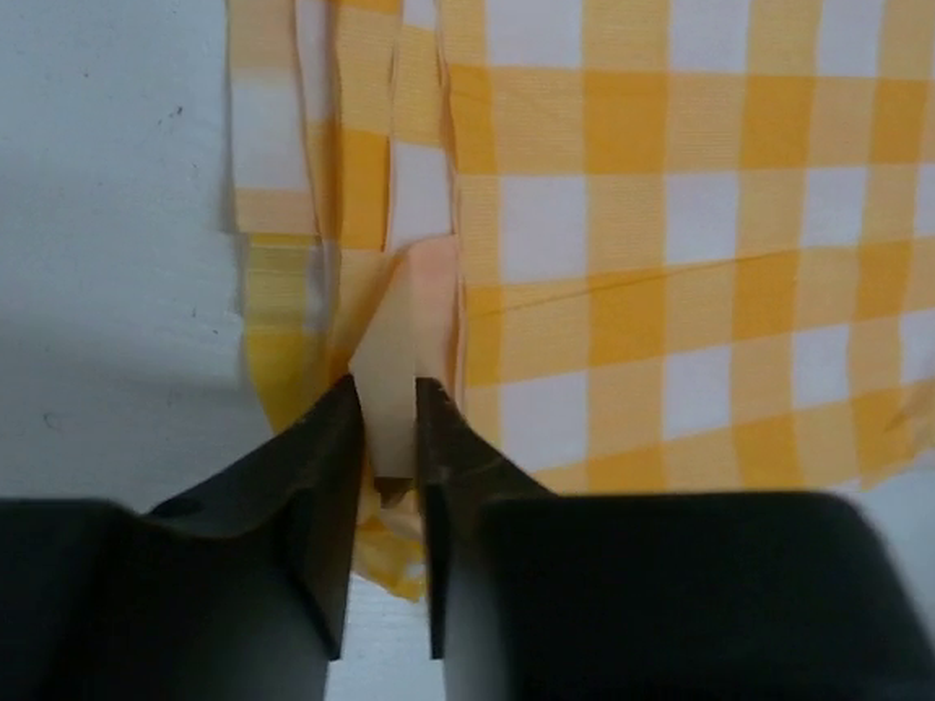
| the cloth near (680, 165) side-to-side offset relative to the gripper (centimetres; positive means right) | 7.5 |
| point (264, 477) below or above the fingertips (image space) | below |
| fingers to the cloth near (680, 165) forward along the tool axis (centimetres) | 5.7 |
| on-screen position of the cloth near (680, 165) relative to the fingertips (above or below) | above |
